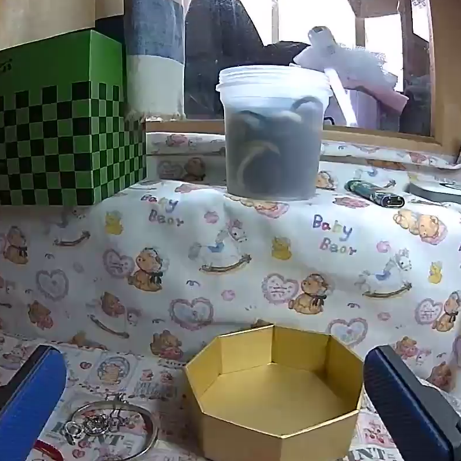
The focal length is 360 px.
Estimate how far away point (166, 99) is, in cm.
29.0
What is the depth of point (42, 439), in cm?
19.7
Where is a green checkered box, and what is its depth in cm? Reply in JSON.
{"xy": [30, 124], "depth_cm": 23.6}
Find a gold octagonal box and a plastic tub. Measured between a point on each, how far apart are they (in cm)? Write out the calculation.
Gold octagonal box: pixel (275, 396), depth ≈ 25.2 cm
Plastic tub: pixel (275, 105), depth ≈ 25.0 cm
Offset in the image plane ≈ 22.0 cm
Depth offset = 25.2 - 25.0 = 0.2 cm
Total distance = √(offset in the image plane² + depth offset²) = √(22.0² + 0.2²) = 22.0 cm
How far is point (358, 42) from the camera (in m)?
0.46
